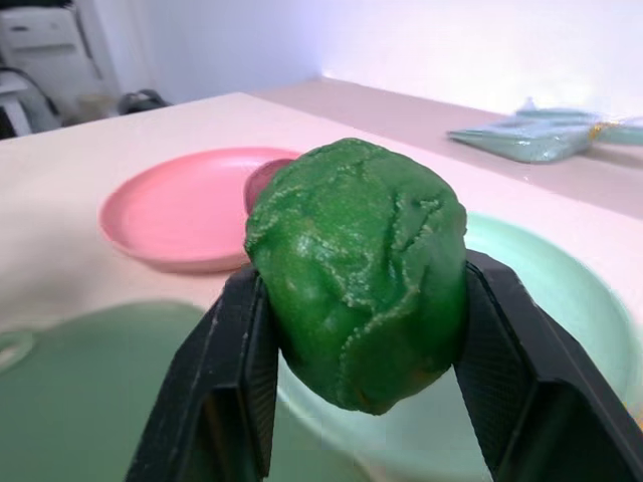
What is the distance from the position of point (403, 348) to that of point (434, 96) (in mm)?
628

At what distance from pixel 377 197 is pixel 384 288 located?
18 mm

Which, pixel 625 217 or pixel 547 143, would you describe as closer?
pixel 625 217

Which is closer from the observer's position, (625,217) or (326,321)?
(326,321)

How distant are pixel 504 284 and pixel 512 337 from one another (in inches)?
0.50

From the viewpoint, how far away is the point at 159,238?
30.8 cm

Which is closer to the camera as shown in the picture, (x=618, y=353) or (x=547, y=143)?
(x=618, y=353)

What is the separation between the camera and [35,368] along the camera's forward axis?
0.205m

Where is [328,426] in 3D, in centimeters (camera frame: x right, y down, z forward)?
(0.4, 7.5, 15.8)

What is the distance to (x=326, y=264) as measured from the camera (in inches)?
2.72

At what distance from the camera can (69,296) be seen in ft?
0.845

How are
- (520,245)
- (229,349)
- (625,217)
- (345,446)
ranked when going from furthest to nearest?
1. (625,217)
2. (520,245)
3. (345,446)
4. (229,349)

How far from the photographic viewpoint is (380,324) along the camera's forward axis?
65 mm

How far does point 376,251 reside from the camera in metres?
0.068

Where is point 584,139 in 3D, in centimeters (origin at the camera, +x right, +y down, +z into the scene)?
(27.8, -10.5, 40.8)

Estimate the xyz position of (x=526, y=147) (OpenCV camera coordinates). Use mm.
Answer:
(217, -96, 408)

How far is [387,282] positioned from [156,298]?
0.712 ft

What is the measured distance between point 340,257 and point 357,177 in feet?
0.062

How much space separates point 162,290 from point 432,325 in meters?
0.224

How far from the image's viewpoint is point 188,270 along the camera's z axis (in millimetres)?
264

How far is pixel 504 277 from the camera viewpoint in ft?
0.248

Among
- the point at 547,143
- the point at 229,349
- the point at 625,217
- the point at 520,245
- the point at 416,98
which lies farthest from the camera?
the point at 416,98

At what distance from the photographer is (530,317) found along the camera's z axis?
6.6 cm
